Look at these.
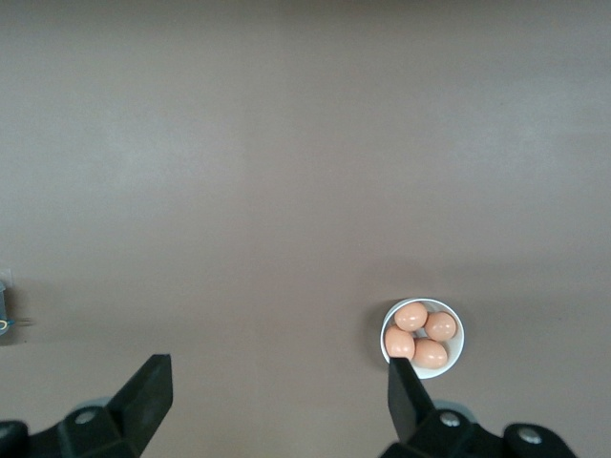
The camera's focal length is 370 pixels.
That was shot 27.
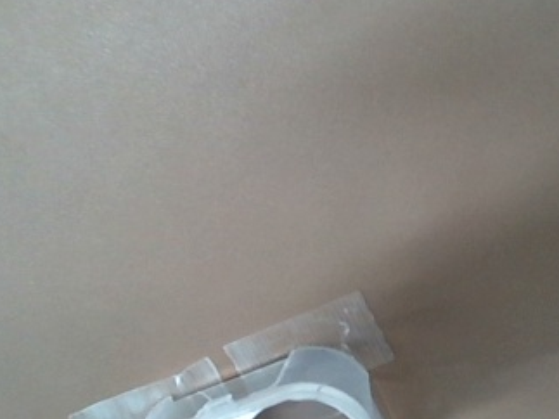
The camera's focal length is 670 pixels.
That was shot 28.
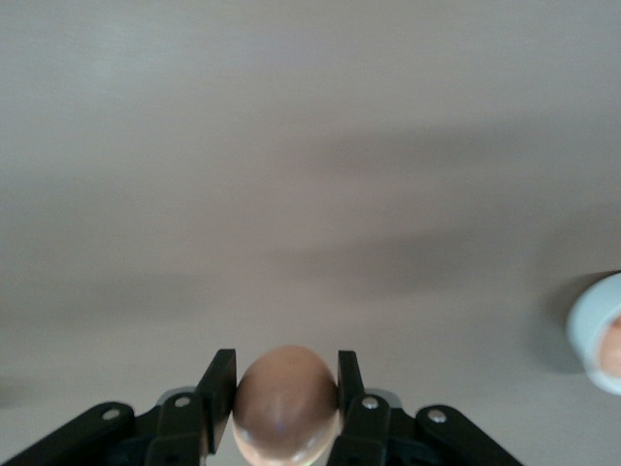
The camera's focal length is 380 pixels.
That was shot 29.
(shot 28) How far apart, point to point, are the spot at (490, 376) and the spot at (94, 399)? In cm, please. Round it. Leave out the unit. 16
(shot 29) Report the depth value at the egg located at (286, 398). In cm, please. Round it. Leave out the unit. 14
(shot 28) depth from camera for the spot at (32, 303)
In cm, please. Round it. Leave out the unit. 26
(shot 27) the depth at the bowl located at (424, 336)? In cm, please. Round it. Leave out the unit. 54
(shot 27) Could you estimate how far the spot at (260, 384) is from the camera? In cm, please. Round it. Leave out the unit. 58
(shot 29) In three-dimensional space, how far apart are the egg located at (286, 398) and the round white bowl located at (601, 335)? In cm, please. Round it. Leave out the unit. 32
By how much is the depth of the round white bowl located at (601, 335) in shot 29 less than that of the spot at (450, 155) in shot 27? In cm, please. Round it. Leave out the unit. 22
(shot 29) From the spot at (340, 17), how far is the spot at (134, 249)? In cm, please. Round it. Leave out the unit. 25
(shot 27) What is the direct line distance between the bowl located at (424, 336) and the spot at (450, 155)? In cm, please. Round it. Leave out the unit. 27
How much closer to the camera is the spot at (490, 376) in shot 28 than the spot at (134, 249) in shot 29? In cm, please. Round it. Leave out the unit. 8
